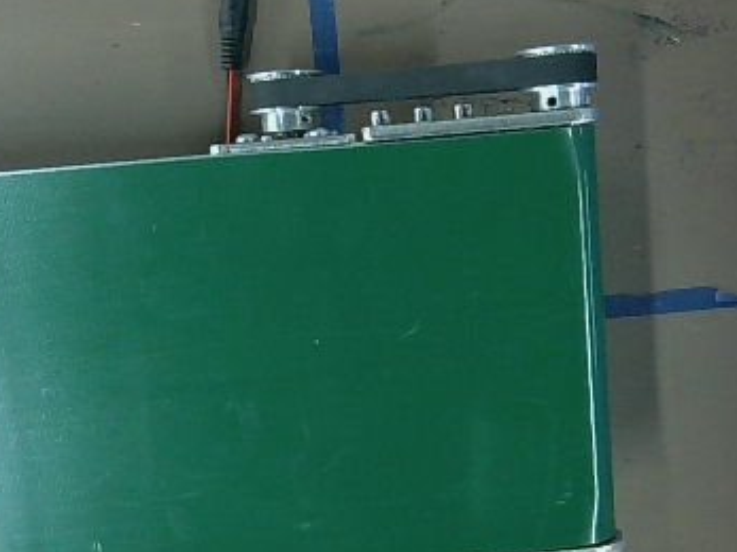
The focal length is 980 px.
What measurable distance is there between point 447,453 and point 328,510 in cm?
4.7

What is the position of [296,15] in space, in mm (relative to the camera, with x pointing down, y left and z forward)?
(-104, 29, 393)

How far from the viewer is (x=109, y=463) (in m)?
0.350

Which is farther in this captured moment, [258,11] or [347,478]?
[258,11]

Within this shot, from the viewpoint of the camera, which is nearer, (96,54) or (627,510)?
(96,54)

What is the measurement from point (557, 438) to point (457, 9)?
17.4 cm

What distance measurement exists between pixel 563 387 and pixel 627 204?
3.85 inches

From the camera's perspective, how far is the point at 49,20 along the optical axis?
0.391m

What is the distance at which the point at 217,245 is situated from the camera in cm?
34.1

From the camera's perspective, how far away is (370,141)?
0.337 meters

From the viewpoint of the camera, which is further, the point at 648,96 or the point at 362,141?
the point at 648,96

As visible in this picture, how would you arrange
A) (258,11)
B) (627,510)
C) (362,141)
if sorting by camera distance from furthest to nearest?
(627,510)
(258,11)
(362,141)

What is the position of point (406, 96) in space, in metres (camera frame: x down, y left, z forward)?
(-0.063, -0.013, 0.344)

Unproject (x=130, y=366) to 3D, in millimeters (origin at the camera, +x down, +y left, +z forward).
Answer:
(32, 83, 347)

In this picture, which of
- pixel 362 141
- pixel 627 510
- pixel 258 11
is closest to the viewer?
pixel 362 141

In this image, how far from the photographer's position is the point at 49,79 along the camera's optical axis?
0.394 meters

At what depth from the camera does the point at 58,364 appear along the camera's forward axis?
1.135 ft

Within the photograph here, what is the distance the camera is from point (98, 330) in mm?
345

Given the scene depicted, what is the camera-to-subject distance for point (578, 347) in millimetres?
349

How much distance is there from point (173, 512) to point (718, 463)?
0.233 metres

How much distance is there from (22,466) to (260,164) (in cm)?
13.6

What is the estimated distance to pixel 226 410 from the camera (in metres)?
0.349

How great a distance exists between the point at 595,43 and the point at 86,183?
0.208 metres
